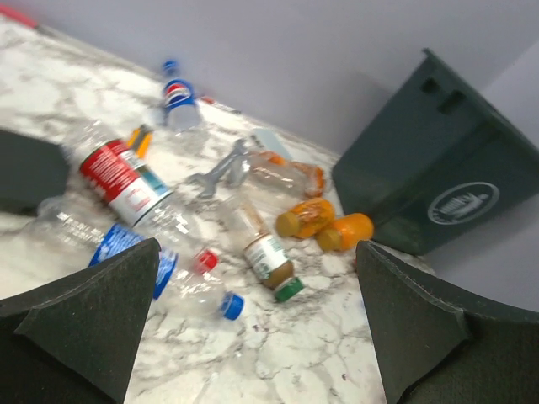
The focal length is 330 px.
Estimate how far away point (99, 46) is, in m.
0.618
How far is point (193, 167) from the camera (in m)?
0.559
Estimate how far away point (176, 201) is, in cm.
41.4
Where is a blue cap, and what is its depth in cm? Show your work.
Location: (232, 302)
Edges: (227, 318), (236, 294)
Size in the image = sqrt((236 - 227)**2 + (318 - 294)**2) = 26 px
Physical size ~ 2.9 cm
Depth = focal length * physical size / size in the image = 330 * 2.9 / 26 = 36.8 cm
